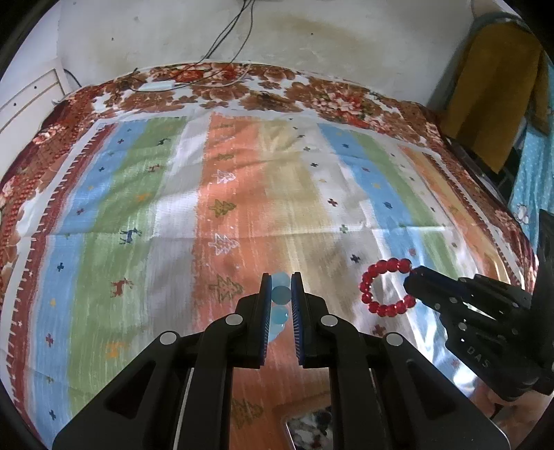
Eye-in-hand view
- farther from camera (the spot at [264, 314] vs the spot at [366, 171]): spot at [366, 171]
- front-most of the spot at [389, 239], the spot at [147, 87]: spot at [389, 239]
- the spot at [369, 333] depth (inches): 9.4
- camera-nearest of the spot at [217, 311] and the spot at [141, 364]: spot at [141, 364]
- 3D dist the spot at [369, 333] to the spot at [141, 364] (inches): 10.6
